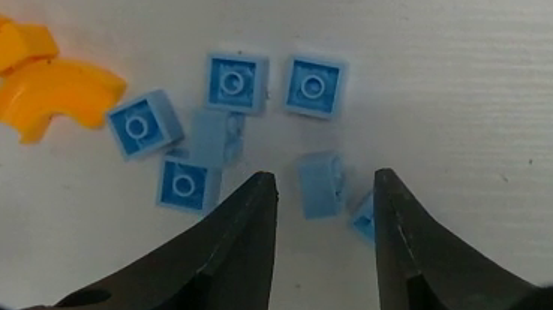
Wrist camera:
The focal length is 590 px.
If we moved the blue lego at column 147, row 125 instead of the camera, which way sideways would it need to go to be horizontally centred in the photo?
right
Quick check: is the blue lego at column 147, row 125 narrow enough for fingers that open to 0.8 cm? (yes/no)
no
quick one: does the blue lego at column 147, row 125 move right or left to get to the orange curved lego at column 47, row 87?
left
